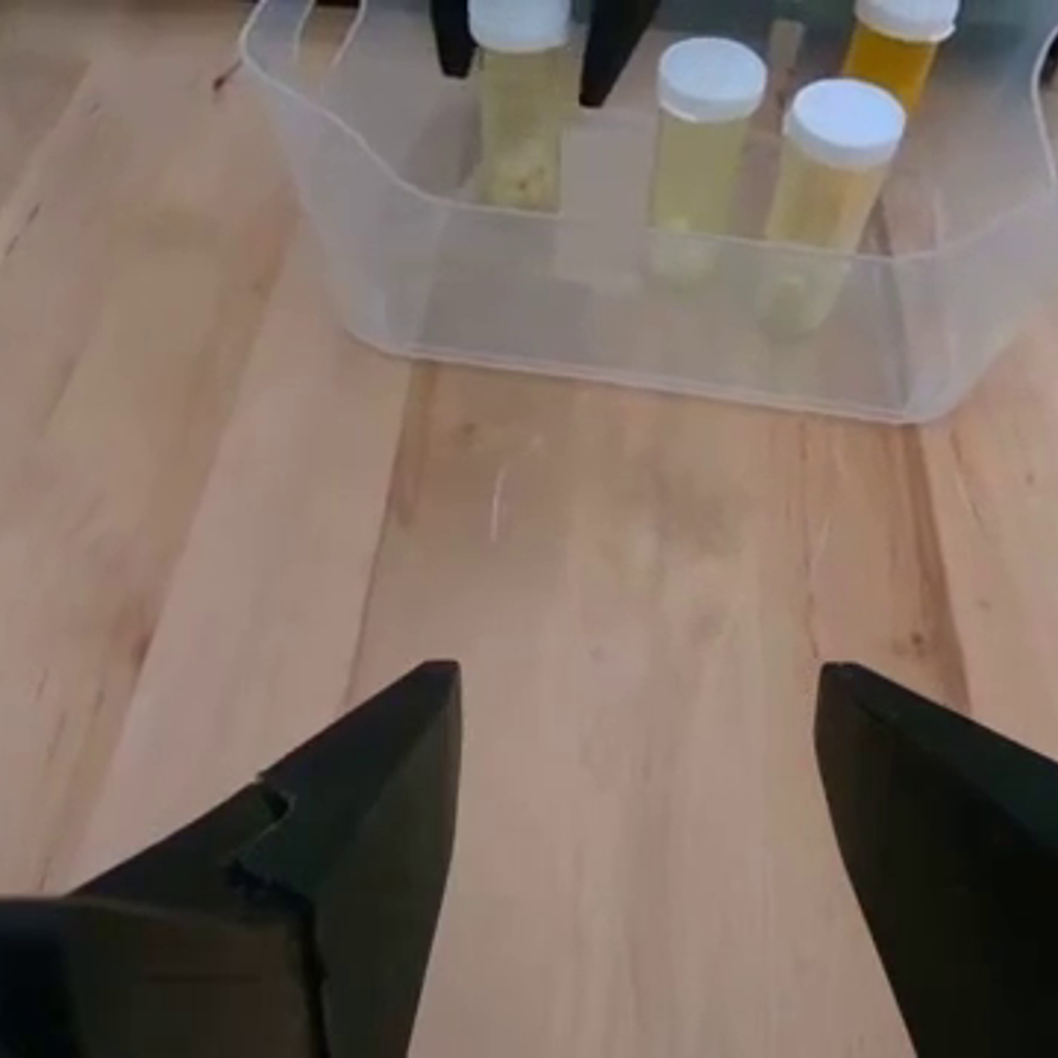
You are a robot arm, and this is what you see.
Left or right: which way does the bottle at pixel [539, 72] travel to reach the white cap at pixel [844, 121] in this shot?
right
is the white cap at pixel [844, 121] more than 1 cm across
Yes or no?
Yes.
